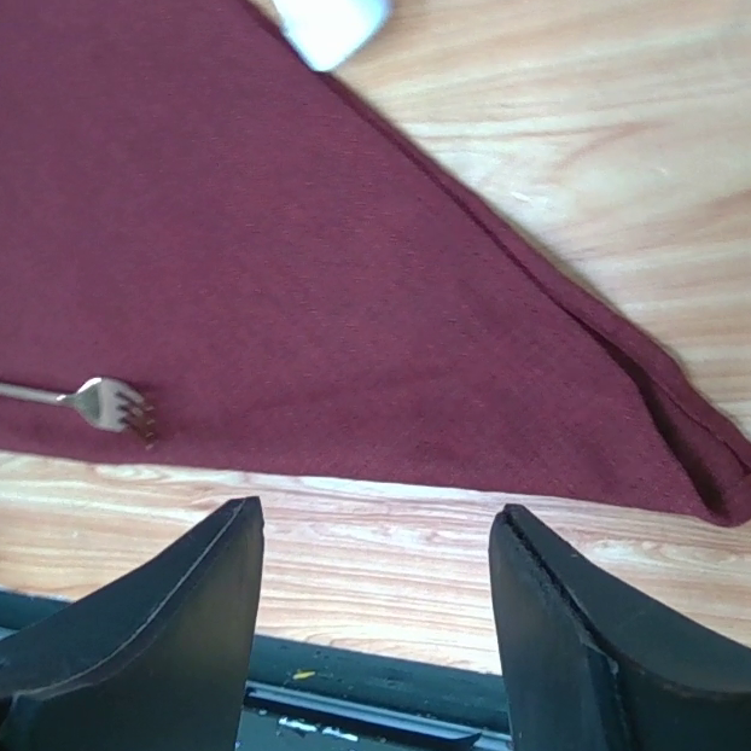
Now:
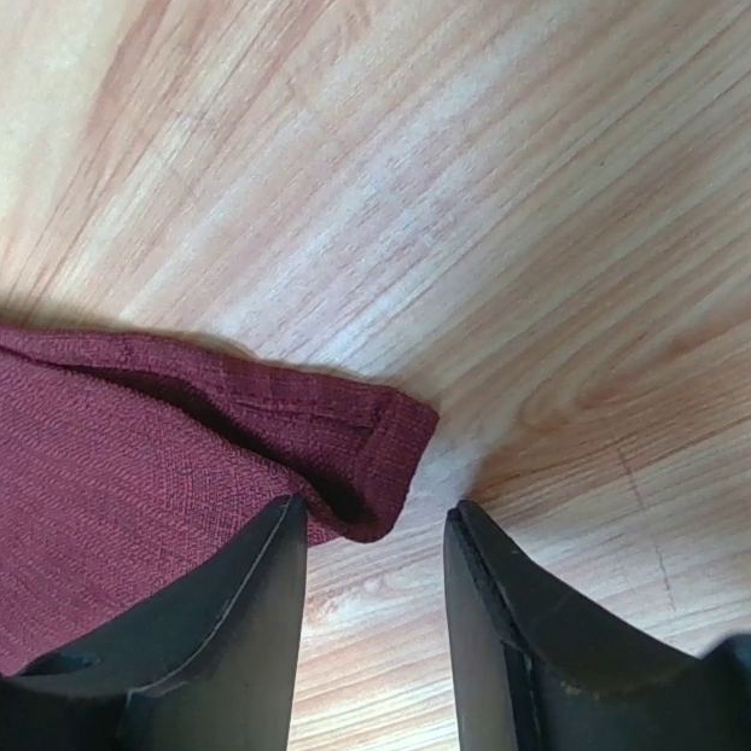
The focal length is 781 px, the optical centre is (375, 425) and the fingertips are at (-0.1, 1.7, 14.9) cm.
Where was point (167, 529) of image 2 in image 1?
[551, 442]
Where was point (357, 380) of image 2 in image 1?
[741, 431]
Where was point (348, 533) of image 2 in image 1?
[704, 516]
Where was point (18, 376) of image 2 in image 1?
[522, 294]
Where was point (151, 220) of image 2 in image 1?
[703, 272]
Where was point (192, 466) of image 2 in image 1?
[611, 418]
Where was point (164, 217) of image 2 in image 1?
[714, 276]
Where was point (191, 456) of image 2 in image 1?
[617, 413]
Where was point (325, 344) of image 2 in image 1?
[746, 400]
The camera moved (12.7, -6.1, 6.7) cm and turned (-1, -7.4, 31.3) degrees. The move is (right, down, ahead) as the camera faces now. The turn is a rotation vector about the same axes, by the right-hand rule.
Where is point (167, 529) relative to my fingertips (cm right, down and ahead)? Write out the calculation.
Same point in image 1: (551, 442)
Lens distortion: small
Without the rotation = (551, 442) rotated by (1, 7.4, -31.3) degrees = (635, 304)
Shift in x = 635 - 167 = 468 px
Pixels from centre = 635 - 375 = 260 px
Depth = (focal length · move right - pixels from centre · move ahead) / shift = (781 · 12.7 - 260 · 6.7) / 468 = (9918.7 - 1742) / 468 = 8176.7 / 468 = 17.5 cm
Right of the camera = (x - centre x) · depth / focal length = (167 - 375) · 17.5 / 781 = -4.7 cm
Down from the camera = (y - centre y) · depth / focal length = (529 - 425) · 17.5 / 781 = 2.3 cm
From the fingertips = (right, down, depth) - fingertips = (-4.7, 2.3, 17.5) - (-0.1, 1.7, 14.9) = (-4.6, 0.6, 2.6) cm
Between the fingers? no
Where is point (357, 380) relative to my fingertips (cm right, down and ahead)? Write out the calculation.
Same point in image 1: (741, 431)
Lens distortion: small
Without the rotation = (741, 431) rotated by (1, 7.4, -31.3) degrees = (810, 185)
Shift in x = 810 - 357 = 453 px
Pixels from centre = 810 - 375 = 435 px
Depth = (focal length · move right - pixels from centre · move ahead) / shift = (781 · 12.7 - 435 · 6.7) / 453 = (9918.7 - 2914.5) / 453 = 7004.2 / 453 = 15.5 cm
Right of the camera = (x - centre x) · depth / focal length = (357 - 375) · 15.5 / 781 = -0.4 cm
Down from the camera = (y - centre y) · depth / focal length = (380 - 425) · 15.5 / 781 = -0.9 cm
From the fingertips = (right, down, depth) - fingertips = (-0.4, -0.9, 15.5) - (-0.1, 1.7, 14.9) = (-0.3, -2.6, 0.6) cm
Between the fingers? no
